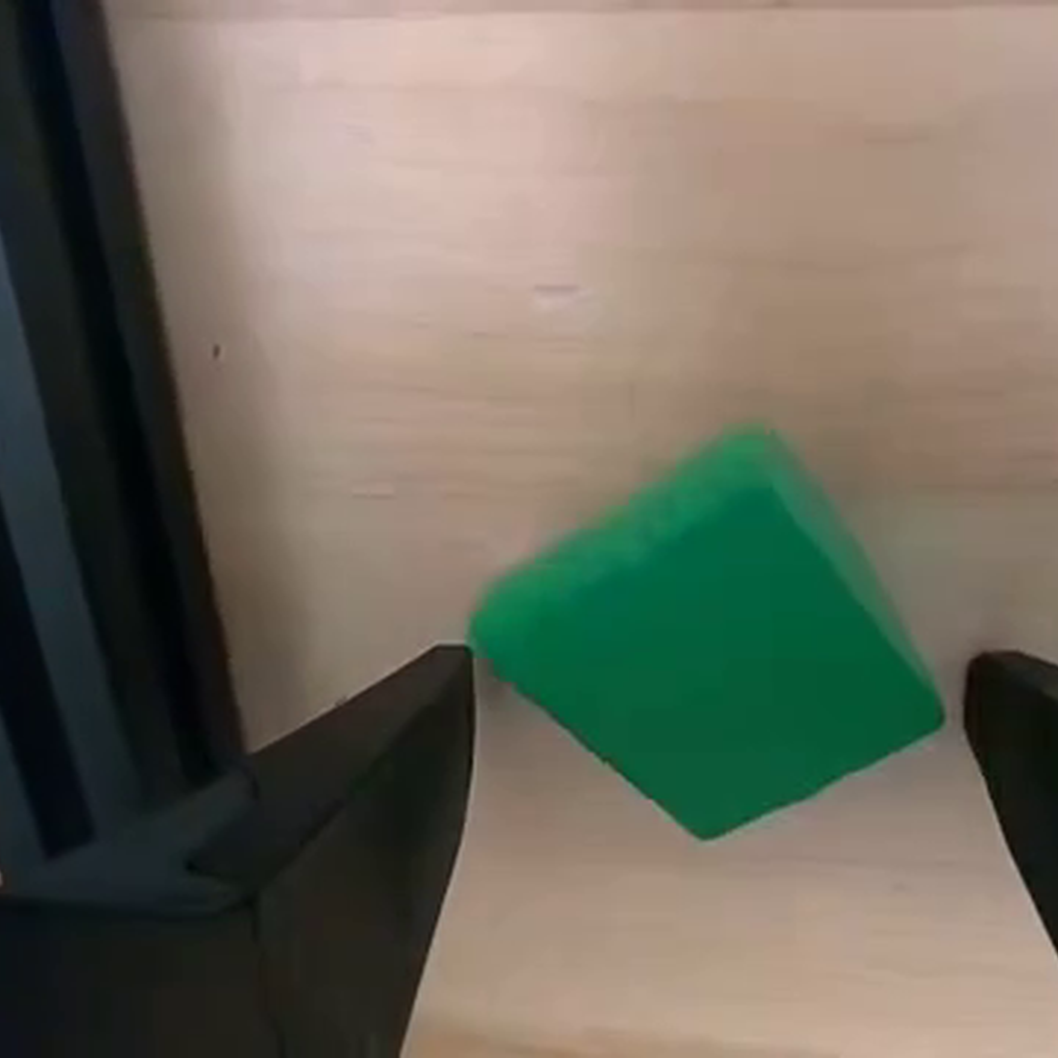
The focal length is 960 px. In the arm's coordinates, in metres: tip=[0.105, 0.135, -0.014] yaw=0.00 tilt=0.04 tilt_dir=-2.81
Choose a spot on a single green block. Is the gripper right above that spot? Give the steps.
Single green block: at (712, 630)
Going straight down, the gripper lands at: (724, 706)
Offset right in the picture ≈ -0.002 m
Offset up in the picture ≈ 0.018 m
Picture right, in the arm's axes = (cos(yaw), sin(yaw)) = (cos(0.00), sin(0.00)) = (1.000, 0.000)
Picture up, in the arm's axes = (-sin(yaw), cos(yaw)) = (0.000, 1.000)
Move = offset right · picture right + offset up · picture up = -0.002 · (1.000, 0.000) + 0.018 · (0.000, 1.000) = (-0.002, 0.018) m
Target = tip + move = (0.105, 0.135) + (-0.002, 0.018) = (0.103, 0.153) m
Length of the move = √((-0.002)² + 0.018²) = 0.018 m
Lined up (within 0.02 m)? 0.018 < 0.02, so yes
